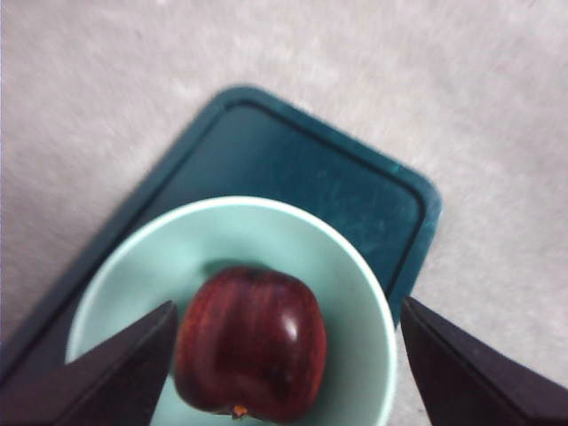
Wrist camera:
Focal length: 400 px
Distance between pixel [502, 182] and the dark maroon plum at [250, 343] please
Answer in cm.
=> About 20.9 cm, straight-line.
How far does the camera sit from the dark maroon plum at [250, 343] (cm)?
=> Maybe 16.2 cm.
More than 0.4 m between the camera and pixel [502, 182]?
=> no
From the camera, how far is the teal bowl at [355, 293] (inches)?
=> The depth is 7.2 in.
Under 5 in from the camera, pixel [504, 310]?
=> no
